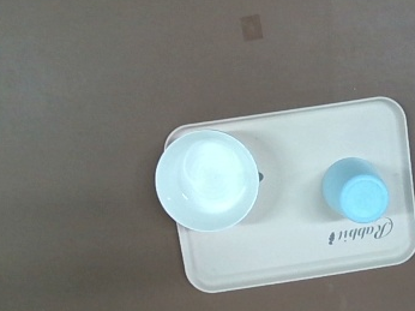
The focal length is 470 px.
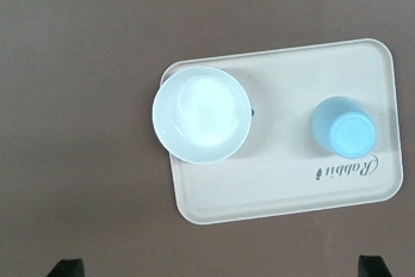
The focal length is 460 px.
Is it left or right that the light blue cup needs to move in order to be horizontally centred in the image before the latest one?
Left

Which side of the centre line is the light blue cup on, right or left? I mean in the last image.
Right

